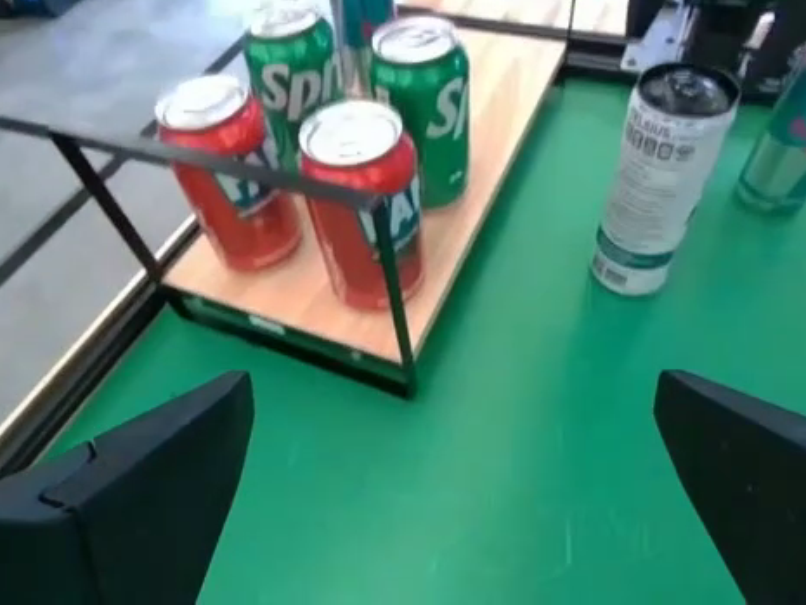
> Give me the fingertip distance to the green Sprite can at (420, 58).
286 mm
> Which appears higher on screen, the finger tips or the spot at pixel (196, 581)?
the finger tips
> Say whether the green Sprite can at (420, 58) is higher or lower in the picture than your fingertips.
higher
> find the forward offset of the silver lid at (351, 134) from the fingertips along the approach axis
215 mm
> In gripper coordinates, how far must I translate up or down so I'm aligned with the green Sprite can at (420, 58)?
up: 77 mm
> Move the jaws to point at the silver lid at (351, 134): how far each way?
left: 39 mm; up: 35 mm
